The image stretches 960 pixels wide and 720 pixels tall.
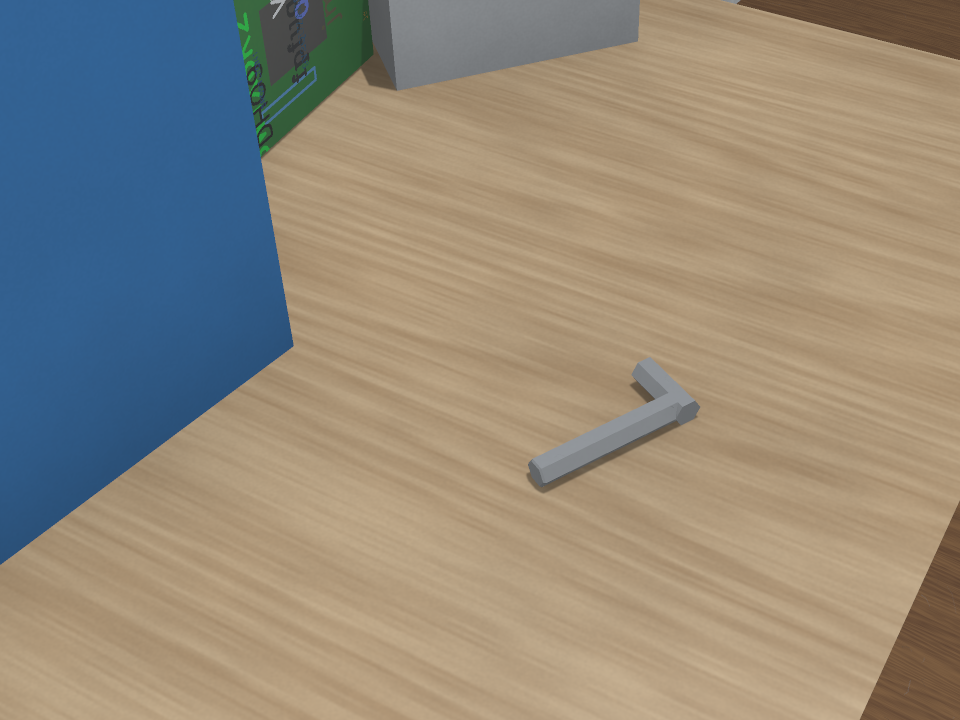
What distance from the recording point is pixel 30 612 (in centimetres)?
25.7

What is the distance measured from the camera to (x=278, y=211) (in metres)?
0.34

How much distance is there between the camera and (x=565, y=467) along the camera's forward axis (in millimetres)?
272

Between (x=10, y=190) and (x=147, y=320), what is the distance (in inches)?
1.75

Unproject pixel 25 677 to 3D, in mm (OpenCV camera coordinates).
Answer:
(-78, 55, 247)

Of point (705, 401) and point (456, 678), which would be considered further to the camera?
point (705, 401)

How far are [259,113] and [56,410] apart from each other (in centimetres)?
11.4

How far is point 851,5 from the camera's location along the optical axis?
7.209ft

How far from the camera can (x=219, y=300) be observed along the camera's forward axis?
280 millimetres

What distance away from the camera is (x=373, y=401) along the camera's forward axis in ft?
0.96

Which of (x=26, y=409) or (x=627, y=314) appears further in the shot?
(x=627, y=314)

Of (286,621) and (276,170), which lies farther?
(276,170)

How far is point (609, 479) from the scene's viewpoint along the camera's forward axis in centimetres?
27.4

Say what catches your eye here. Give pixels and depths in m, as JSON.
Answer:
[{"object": "hex key", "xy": [621, 427], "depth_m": 0.277}]

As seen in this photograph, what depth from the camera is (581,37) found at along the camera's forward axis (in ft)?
1.25

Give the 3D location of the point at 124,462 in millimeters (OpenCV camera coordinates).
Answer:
(-69, 20, 279)

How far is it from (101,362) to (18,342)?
0.02 meters

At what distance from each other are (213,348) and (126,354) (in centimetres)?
2.3
